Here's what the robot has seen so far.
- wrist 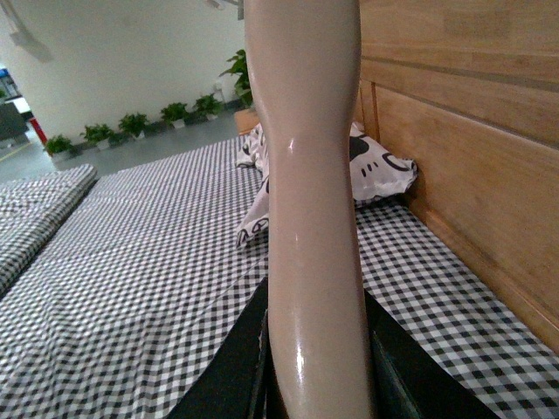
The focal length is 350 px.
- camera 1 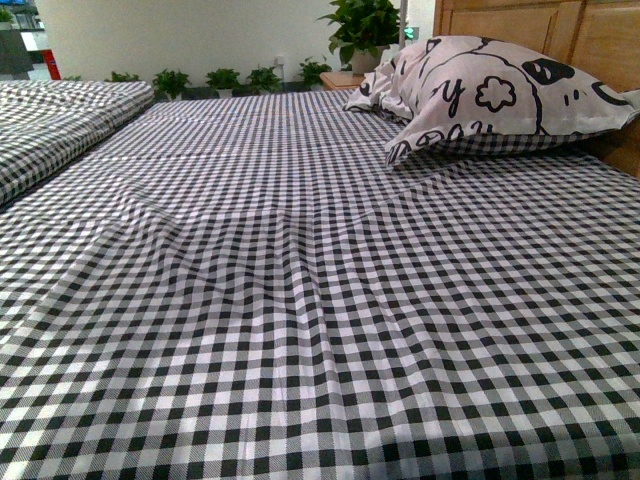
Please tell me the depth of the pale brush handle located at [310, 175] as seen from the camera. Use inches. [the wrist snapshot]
3.8 inches, roughly.
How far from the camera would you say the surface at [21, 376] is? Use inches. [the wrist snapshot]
Somewhere near 23.5 inches.
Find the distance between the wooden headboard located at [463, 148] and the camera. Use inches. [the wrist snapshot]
About 20.6 inches from the camera.
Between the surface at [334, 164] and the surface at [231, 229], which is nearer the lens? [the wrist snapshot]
The surface at [334, 164] is closer.
